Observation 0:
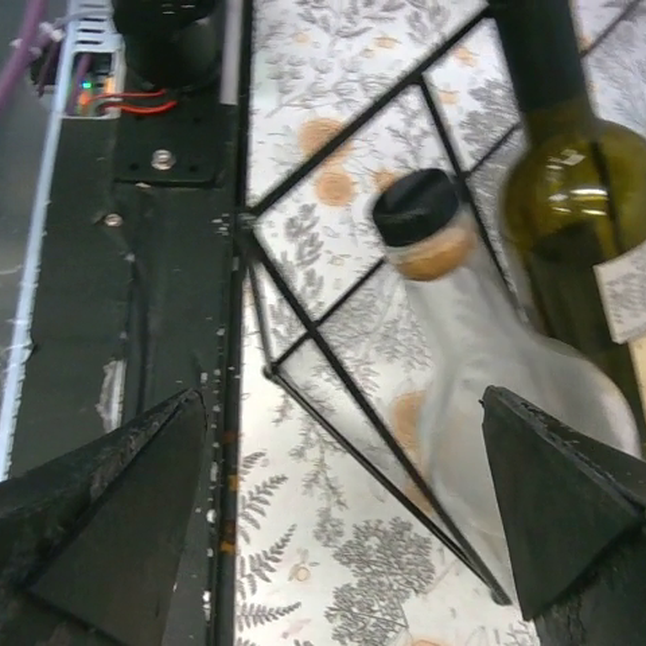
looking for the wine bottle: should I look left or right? Right
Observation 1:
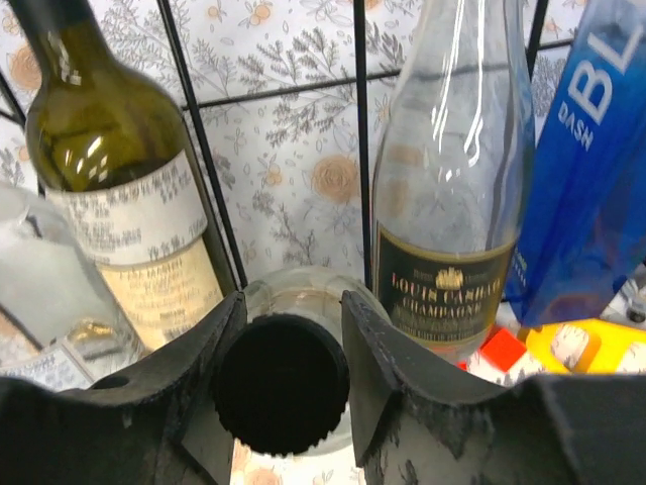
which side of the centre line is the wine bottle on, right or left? Left
